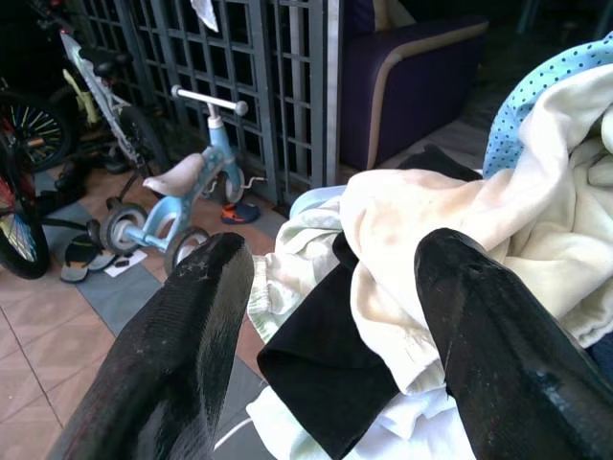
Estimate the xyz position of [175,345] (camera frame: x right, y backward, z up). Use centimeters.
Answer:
(-2.1, -6.0, -1.8)

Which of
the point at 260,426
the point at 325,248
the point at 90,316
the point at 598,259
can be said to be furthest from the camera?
the point at 90,316

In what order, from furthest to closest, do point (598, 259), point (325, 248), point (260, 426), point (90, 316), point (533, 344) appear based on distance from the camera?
point (90, 316)
point (325, 248)
point (260, 426)
point (598, 259)
point (533, 344)

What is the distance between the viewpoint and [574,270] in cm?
15.6

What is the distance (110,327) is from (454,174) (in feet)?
3.434

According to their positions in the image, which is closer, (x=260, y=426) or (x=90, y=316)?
(x=260, y=426)

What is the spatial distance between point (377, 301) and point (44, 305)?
1212 millimetres

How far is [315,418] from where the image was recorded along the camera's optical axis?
0.192 metres

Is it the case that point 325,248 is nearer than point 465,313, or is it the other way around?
point 465,313

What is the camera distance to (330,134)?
4.206 feet

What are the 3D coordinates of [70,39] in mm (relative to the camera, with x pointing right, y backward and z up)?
(-884, -1401, 694)

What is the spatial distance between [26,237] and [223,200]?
0.599 meters

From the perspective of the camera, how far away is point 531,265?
0.164m

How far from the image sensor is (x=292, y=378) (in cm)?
20.7

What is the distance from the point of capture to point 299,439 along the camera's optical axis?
0.209 m

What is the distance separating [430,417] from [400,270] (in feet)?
0.245

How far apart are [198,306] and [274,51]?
46.98 inches

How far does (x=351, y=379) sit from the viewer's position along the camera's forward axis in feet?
0.657

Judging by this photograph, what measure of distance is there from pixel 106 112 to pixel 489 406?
5.580ft

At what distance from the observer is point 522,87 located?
21.8cm

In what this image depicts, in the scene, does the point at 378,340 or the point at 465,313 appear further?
the point at 378,340

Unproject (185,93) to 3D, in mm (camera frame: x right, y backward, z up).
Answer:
(-409, -1240, 438)

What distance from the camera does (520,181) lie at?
0.176 meters
